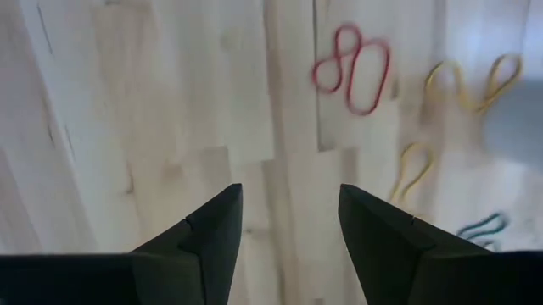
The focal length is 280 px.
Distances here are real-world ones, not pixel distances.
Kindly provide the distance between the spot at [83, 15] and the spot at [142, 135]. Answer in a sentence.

The straight-line distance between the spot at [83, 15] and the spot at [142, 135] is 0.099 m.

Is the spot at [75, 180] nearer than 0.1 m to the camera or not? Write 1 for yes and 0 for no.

0

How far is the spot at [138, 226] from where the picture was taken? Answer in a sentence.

Seen from the camera, the spot at [138, 226] lies at a depth of 0.259 m.

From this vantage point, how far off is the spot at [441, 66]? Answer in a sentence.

The spot at [441, 66] is at a depth of 0.275 m.

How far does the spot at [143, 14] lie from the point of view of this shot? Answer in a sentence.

The camera sees the spot at [143, 14] at a depth of 0.213 m.

